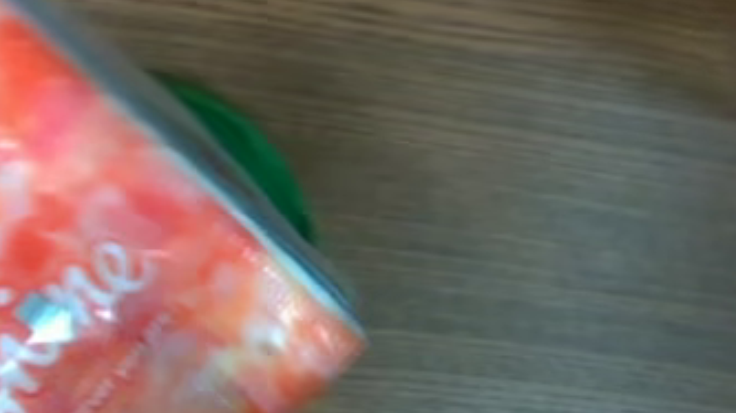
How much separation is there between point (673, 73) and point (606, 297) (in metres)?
0.069

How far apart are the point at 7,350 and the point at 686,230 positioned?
213mm

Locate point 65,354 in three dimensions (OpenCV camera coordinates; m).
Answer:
(-0.037, 0.018, 0.082)

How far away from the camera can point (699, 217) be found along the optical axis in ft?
0.786

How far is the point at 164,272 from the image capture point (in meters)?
0.083

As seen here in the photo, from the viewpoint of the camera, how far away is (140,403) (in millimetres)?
85

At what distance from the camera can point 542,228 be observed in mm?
225

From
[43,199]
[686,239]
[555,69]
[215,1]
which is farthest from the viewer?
[686,239]

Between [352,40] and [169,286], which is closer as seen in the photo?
[169,286]

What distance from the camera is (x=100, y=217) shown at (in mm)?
80

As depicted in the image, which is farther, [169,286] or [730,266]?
[730,266]

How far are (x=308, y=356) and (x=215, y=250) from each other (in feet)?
0.059

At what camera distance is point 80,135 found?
77mm

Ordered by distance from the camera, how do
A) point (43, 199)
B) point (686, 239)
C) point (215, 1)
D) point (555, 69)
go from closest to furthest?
point (43, 199), point (215, 1), point (555, 69), point (686, 239)

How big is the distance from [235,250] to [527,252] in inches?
6.09

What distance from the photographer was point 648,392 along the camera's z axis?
0.818 ft

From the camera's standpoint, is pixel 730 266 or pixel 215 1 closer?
pixel 215 1

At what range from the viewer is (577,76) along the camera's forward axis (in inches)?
8.59

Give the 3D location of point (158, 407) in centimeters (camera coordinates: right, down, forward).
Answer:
(-2.6, 2.5, 8.6)

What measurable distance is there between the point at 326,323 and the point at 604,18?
16.0 centimetres

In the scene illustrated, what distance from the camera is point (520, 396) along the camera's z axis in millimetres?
236

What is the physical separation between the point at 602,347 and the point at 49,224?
0.201 m

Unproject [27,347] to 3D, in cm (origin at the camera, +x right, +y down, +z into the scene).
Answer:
(-4.1, 1.7, 8.0)
